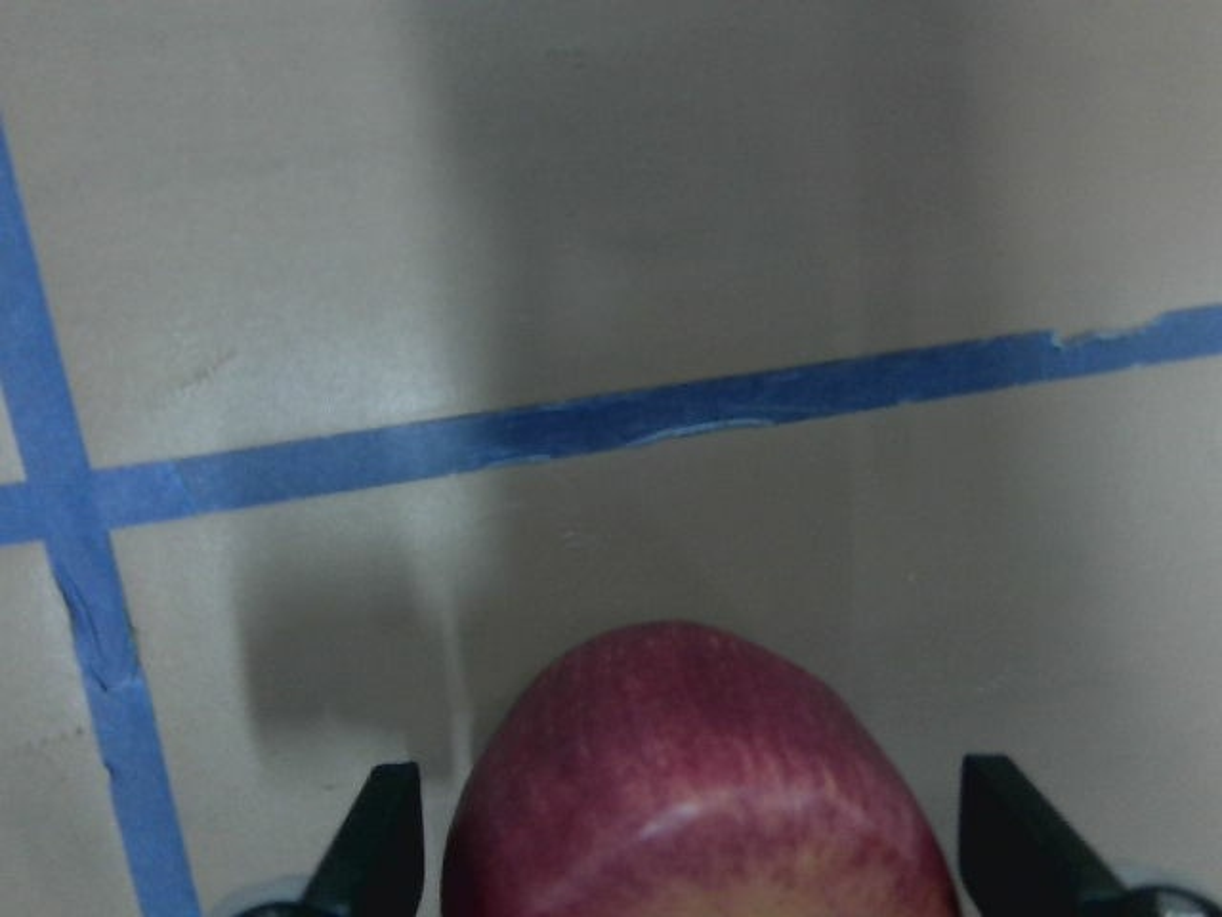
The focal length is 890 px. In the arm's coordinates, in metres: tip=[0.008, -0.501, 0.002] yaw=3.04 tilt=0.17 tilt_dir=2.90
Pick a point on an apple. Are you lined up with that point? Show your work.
Apple: pixel (699, 782)
Going straight down, the gripper lands at: (684, 779)
Error right in the picture: about -0.006 m
Error up in the picture: about 0.017 m
Picture right, in the arm's axes = (cos(yaw), sin(yaw)) = (cos(3.04), sin(3.04)) = (-0.995, 0.101)
Picture up, in the arm's axes = (-sin(yaw), cos(yaw)) = (-0.101, -0.995)
Move = error right * picture right + error up * picture up = -0.006 * (-0.995, 0.101) + 0.017 * (-0.101, -0.995) = (0.004, -0.018) m
Target = tip + move = (0.008, -0.501) + (0.004, -0.018) = (0.012, -0.519) m
Distance to move = sqrt(0.004^2 + (-0.018)^2) = 0.018 m
Lined up (within 0.02 m)? 0.018 < 0.02, so yes
